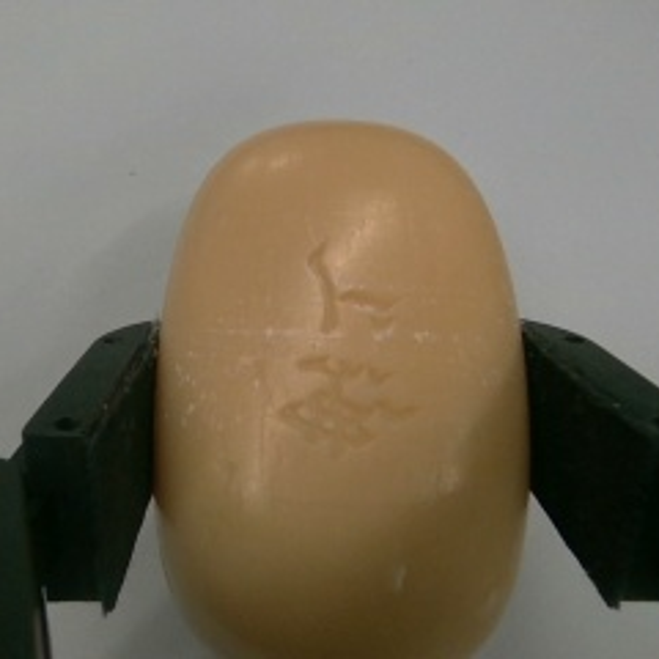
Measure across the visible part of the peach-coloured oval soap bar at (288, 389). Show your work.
Actual size ≈ 5.0 cm
Opposite edges: (160, 389), (523, 389)
Size in pixels = 523 − 160 = 363 px
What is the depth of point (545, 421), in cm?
8.4
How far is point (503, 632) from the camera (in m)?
0.118
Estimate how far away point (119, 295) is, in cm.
14.8
